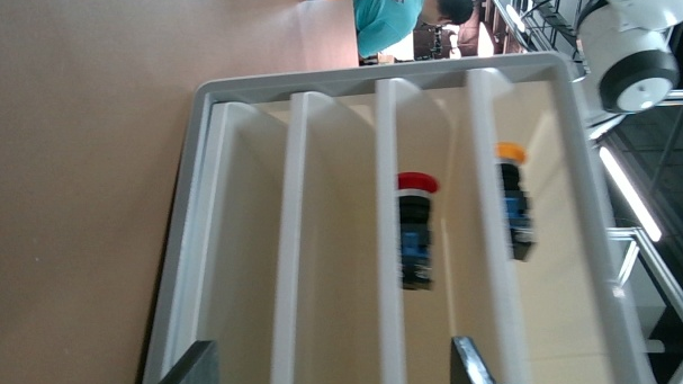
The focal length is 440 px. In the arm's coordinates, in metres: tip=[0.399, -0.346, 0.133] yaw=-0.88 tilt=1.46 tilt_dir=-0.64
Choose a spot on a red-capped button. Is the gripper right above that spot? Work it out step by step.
Red-capped button: at (414, 230)
Going straight down, the gripper lands at: (7, 349)
Gap right in the picture: about 0.124 m
Gap up in the picture: about 0.052 m
Picture right, in the arm's axes = (cos(yaw), sin(yaw)) = (cos(-0.88), sin(-0.88)) = (0.637, -0.771)
Picture up, in the arm's axes = (-sin(yaw), cos(yaw)) = (0.771, 0.637)
Move = gap right * picture right + gap up * picture up = 0.124 * (0.637, -0.771) + 0.052 * (0.771, 0.637) = (0.119, -0.062) m
Goal = tip + move = (0.399, -0.346) + (0.119, -0.062) = (0.518, -0.408) m
Length of the move = sqrt(0.119^2 + (-0.062)^2) = 0.134 m
Lined up (within 0.02 m)? 0.134 >= 0.02, so no
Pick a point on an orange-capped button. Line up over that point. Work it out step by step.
Orange-capped button: at (515, 207)
Going straight down, the gripper lands at: (7, 349)
Gap right in the picture: about 0.125 m
Gap up in the picture: about 0.064 m
Picture right, in the arm's axes = (cos(yaw), sin(yaw)) = (cos(-0.88), sin(-0.88)) = (0.637, -0.771)
Picture up, in the arm's axes = (-sin(yaw), cos(yaw)) = (0.771, 0.637)
Move = gap right * picture right + gap up * picture up = 0.125 * (0.637, -0.771) + 0.064 * (0.771, 0.637) = (0.129, -0.056) m
Goal = tip + move = (0.399, -0.346) + (0.129, -0.056) = (0.528, -0.402) m
Length of the move = sqrt(0.129^2 + (-0.056)^2) = 0.141 m
Lined up to begin with (within 0.02 m)? 0.141 >= 0.02, so no
